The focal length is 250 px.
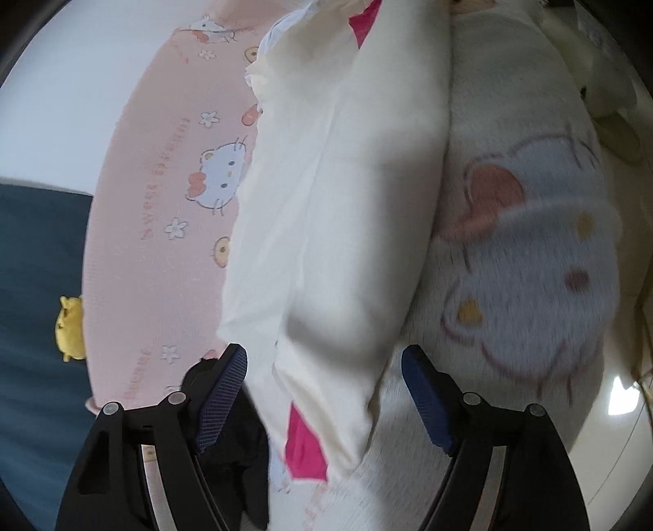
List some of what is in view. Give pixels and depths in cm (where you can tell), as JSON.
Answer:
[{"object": "cartoon-cat printed blanket", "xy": [527, 253]}, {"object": "cream garment", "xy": [334, 212]}, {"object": "black garment", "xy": [229, 449], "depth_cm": 26.5}]

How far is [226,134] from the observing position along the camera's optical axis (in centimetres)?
49.8

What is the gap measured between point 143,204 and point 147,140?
165 mm

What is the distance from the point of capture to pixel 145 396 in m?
0.51

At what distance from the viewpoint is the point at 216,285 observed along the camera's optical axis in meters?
0.54

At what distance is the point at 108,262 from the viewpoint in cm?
43.7

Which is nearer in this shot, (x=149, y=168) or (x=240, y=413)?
(x=240, y=413)

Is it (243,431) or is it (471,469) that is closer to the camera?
(471,469)

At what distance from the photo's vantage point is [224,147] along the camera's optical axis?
0.50 meters

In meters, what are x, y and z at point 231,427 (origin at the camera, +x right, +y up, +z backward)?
(-0.126, -0.204, -0.283)

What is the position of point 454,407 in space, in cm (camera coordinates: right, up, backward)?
(4.2, -4.1, -6.4)

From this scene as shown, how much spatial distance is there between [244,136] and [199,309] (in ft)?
1.39

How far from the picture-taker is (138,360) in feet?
1.63

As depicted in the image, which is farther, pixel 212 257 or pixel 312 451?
pixel 212 257

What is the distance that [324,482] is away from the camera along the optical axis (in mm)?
140

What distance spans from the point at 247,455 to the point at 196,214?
48.9 centimetres

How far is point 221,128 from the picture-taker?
49.1 cm

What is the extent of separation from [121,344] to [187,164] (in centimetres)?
47.9
